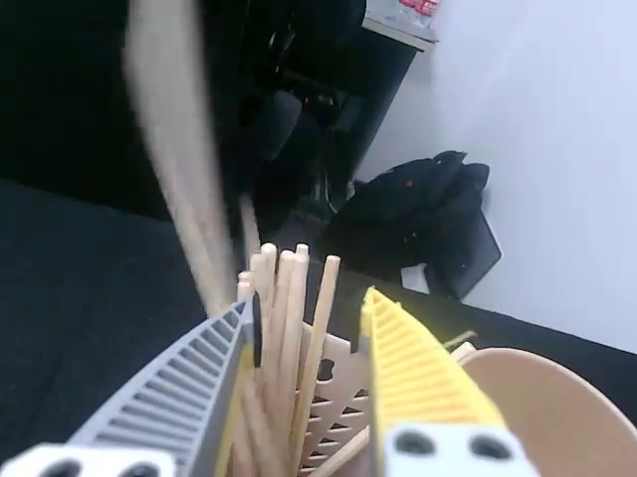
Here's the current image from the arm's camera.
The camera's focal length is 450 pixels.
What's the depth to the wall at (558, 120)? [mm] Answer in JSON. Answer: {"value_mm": 868}
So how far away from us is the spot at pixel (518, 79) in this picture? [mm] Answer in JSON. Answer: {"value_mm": 988}
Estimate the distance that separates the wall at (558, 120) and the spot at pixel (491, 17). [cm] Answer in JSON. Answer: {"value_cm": 37.3}
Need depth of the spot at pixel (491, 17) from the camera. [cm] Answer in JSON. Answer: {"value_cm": 108.0}
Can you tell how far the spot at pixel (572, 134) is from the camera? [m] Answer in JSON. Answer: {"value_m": 0.832}
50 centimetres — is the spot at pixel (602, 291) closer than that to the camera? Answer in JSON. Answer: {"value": false}
